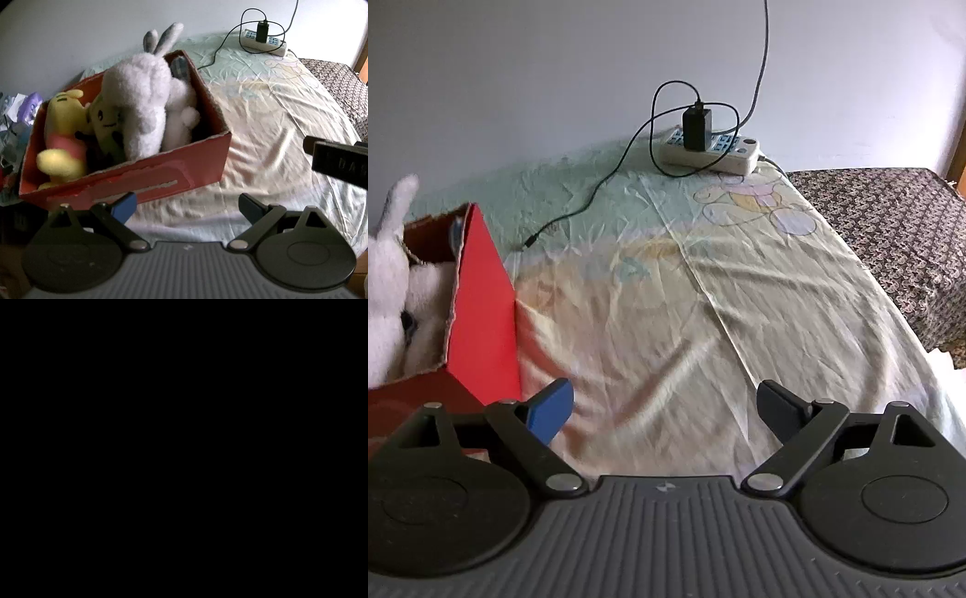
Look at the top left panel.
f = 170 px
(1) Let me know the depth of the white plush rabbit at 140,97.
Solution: 14.1 centimeters
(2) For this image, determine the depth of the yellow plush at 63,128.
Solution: 17.5 centimeters
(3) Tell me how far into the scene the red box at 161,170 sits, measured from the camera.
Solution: 17.2 centimeters
